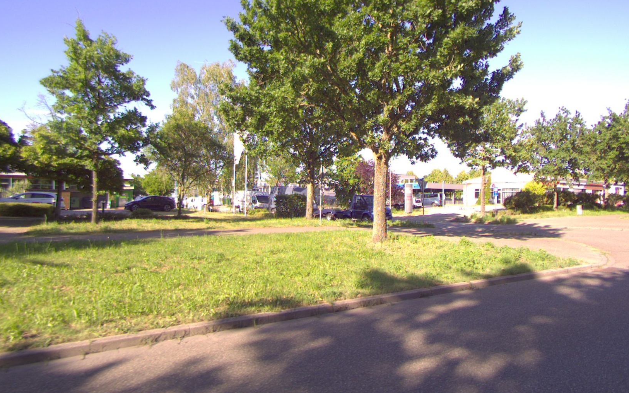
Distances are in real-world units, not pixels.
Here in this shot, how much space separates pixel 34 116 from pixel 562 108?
126 ft

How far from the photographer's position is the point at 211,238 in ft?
39.5

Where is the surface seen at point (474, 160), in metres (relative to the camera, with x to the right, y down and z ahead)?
(12.63, -2.73, 30.51)

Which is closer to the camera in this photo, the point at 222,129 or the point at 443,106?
the point at 443,106

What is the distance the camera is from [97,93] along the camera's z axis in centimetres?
1613

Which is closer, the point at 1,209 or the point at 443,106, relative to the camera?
the point at 443,106

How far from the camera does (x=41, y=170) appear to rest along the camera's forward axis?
664 inches

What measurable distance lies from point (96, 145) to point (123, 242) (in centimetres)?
740

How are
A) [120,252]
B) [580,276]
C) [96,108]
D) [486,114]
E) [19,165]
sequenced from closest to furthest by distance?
[580,276], [120,252], [96,108], [19,165], [486,114]

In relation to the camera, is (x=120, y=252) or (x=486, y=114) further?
(x=486, y=114)

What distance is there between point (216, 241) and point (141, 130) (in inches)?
343

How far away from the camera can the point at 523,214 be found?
31.0 metres

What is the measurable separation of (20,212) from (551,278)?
2358 cm

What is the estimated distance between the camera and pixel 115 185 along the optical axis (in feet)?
61.1

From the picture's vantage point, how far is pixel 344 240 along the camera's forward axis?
39.6 feet

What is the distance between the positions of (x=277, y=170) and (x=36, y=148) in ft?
131

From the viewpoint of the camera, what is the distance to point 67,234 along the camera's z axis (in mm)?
12235

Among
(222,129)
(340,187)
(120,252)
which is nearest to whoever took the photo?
(120,252)

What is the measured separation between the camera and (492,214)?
3296cm

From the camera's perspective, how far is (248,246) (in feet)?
35.1

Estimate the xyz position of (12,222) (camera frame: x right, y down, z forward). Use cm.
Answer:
(-1199, 101, 1484)

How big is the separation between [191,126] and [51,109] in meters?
6.87

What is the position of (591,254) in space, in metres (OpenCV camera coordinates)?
(7.97, 1.61, 11.20)
